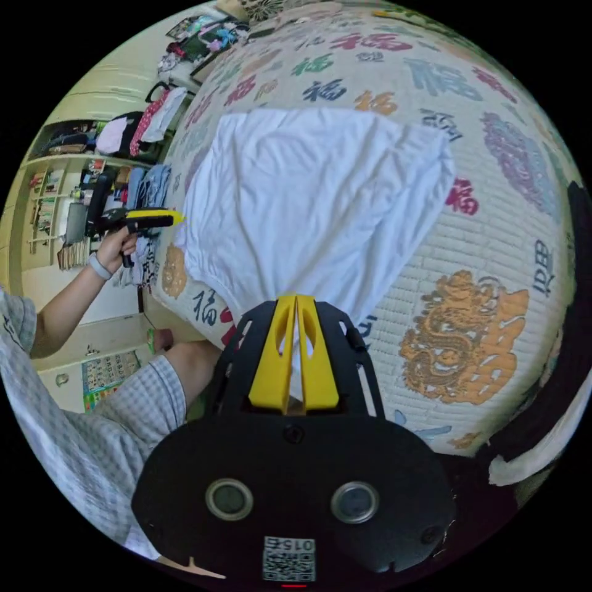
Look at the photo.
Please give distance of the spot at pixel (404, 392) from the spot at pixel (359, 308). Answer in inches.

4.6 in

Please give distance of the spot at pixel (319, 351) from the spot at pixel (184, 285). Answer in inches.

16.1 in

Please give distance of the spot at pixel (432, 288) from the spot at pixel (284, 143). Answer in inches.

10.8 in

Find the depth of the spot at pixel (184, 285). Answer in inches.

14.7 in

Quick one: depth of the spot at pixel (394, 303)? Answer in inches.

6.6 in

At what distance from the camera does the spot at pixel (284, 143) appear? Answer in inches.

7.7 in

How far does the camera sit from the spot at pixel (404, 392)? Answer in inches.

6.5 in

